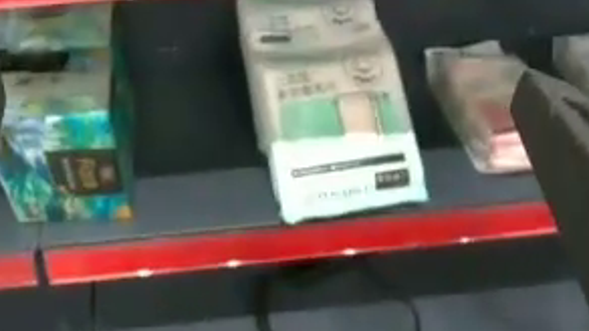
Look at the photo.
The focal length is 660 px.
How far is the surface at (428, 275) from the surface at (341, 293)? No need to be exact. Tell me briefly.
Estimated: 152 mm.
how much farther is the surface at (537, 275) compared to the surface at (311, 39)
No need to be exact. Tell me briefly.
It's 380 mm deeper.
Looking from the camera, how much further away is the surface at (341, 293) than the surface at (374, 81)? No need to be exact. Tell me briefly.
331 mm.
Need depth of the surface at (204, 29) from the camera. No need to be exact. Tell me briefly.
It's roughly 903 mm from the lens.
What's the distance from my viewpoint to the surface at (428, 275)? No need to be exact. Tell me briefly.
1167 mm, roughly.
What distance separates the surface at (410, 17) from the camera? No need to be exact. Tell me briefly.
The depth is 936 mm.
